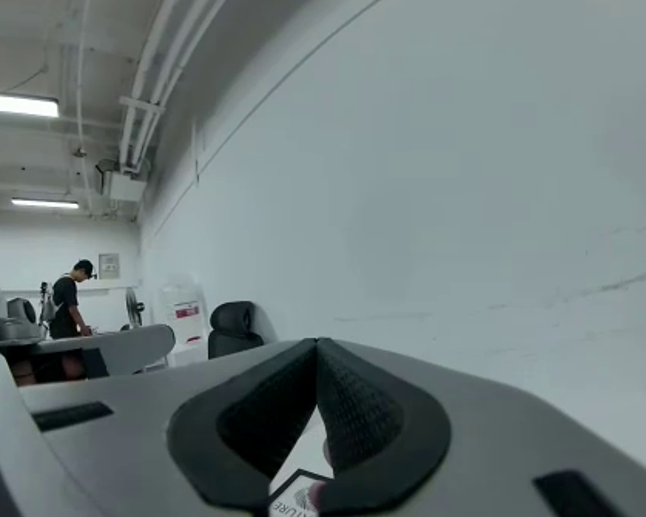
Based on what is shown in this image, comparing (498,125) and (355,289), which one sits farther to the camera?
(355,289)

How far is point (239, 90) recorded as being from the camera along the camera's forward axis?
1241mm

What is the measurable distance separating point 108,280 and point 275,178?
5.860 meters

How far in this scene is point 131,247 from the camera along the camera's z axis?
4.665 meters

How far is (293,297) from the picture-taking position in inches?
37.90

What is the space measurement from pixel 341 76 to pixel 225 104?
1.101m

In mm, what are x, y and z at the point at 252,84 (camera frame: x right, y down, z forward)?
(-431, -1045, 1138)

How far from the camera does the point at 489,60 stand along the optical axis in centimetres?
40.2

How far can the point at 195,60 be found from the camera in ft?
5.912

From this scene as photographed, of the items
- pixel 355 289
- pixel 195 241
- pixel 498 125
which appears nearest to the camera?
pixel 498 125

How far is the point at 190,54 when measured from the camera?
1064mm

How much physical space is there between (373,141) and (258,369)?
73.5 centimetres

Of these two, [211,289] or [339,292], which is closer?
[339,292]

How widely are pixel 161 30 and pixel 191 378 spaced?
185.0 cm

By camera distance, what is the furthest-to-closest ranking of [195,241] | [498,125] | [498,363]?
[195,241] > [498,363] > [498,125]

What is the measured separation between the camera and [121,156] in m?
2.024

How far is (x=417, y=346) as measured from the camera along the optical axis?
62.6cm

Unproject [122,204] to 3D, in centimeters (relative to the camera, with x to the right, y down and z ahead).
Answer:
(-423.4, -101.6, 389.1)

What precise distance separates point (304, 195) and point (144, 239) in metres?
4.561

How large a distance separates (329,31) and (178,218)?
7.070ft

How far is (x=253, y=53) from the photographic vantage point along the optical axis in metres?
1.138

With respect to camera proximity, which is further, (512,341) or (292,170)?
(292,170)

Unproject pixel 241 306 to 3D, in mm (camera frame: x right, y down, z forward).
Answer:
(-413, 250, 1153)
